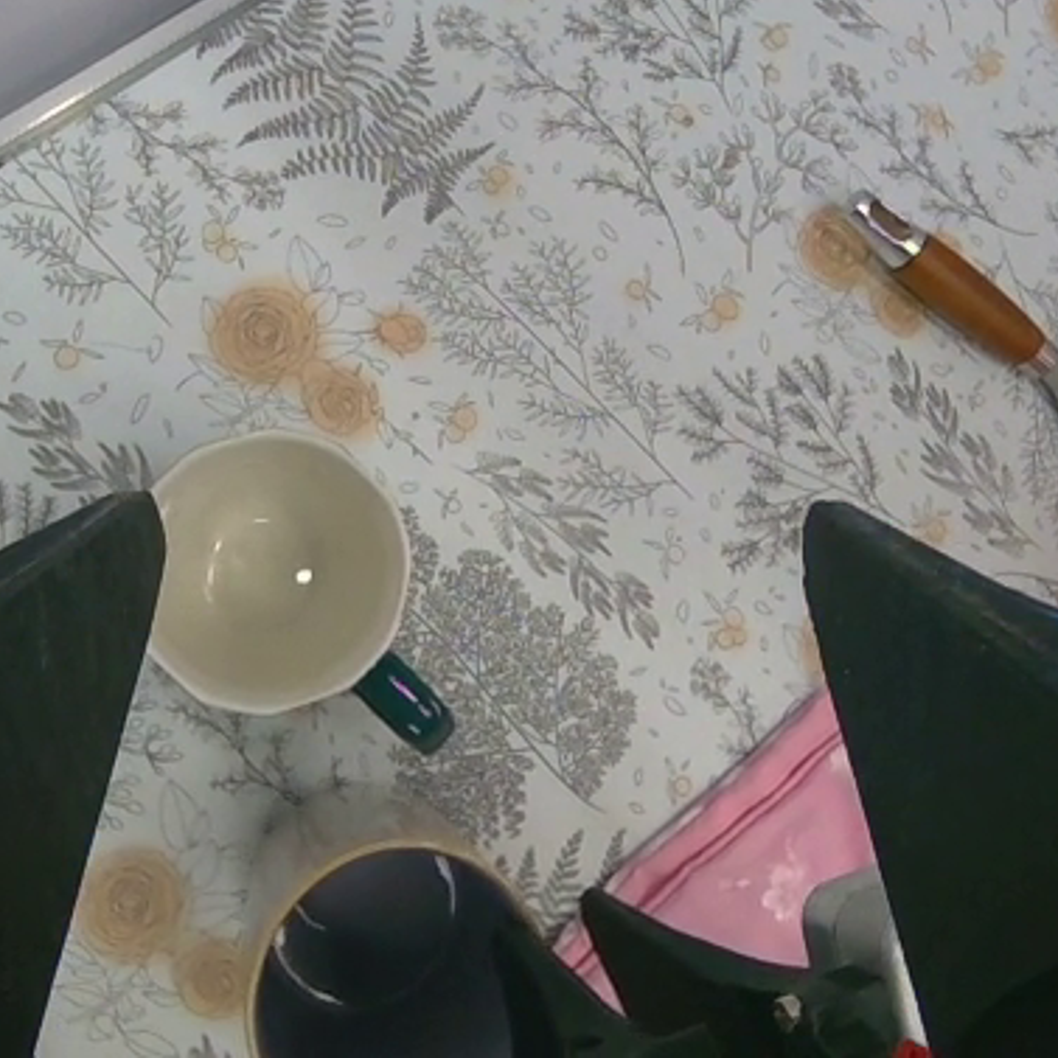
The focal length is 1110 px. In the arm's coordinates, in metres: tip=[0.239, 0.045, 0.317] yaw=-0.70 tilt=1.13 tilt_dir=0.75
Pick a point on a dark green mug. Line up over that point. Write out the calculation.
Dark green mug: pixel (290, 551)
Spot straight below the gripper: (295, 612)
Gap right in the image ~ -0.005 m
Gap up in the image ~ 0.019 m
Image right, in the arm's axes = (cos(yaw), sin(yaw)) = (cos(-0.70), sin(-0.70)) = (0.765, -0.644)
Image up, in the arm's axes = (-sin(yaw), cos(yaw)) = (0.644, 0.765)
Move = gap right * image right + gap up * image up = -0.005 * (0.765, -0.644) + 0.019 * (0.644, 0.765) = (0.008, 0.018) m
Goal = tip + move = (0.239, 0.045) + (0.008, 0.018) = (0.247, 0.063) m
Distance to move = sqrt(0.008**2 + 0.018**2) = 0.01970 m
Lined up to begin with (within 0.02 m)? 0.01970 < 0.02, so yes
